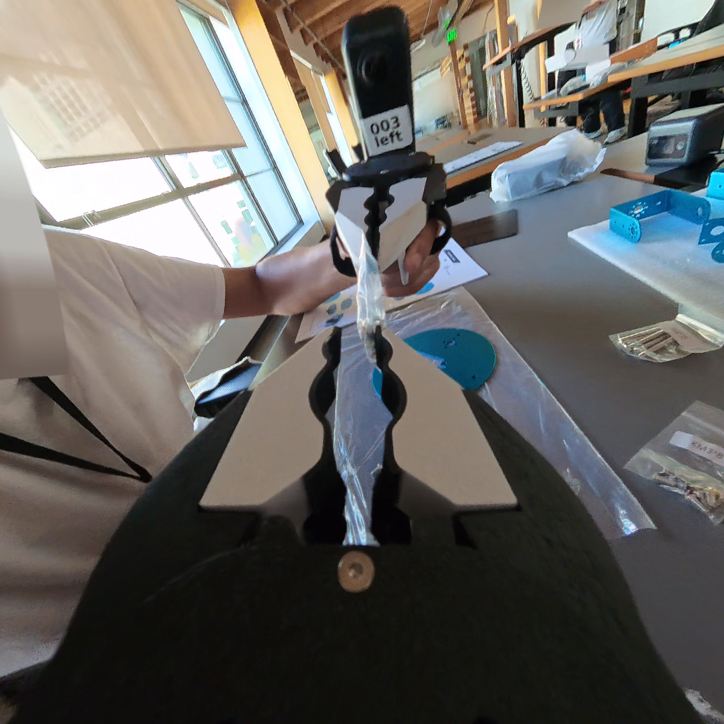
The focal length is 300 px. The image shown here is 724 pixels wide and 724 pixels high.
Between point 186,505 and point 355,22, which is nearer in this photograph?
point 186,505

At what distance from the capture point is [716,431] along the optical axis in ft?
0.538

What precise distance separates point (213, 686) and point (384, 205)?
10.48 inches

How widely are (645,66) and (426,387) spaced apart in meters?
2.375

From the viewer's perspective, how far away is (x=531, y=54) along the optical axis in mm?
3923

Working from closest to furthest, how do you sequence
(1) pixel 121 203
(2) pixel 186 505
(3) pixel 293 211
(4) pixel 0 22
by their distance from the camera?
1. (2) pixel 186 505
2. (4) pixel 0 22
3. (1) pixel 121 203
4. (3) pixel 293 211

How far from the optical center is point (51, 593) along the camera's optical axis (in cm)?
28.2

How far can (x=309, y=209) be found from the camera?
15.623ft

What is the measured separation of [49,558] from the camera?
282 millimetres

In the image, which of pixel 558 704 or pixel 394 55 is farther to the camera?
pixel 394 55

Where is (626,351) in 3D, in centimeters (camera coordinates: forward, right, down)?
(22.5, 19.6, -0.8)

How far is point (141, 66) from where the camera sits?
2.152 m

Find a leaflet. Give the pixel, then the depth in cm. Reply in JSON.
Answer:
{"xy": [454, 270], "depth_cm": 44.8}

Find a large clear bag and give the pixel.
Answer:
[529, 411]

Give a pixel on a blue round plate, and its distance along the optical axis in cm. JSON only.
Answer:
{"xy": [450, 360], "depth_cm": 29.4}

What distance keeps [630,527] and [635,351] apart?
13.5 cm

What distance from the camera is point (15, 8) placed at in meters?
1.494

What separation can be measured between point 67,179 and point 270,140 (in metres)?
3.283

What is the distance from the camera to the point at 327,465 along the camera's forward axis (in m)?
0.073

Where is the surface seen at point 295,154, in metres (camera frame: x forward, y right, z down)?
(4.334, -0.955, -2.962)
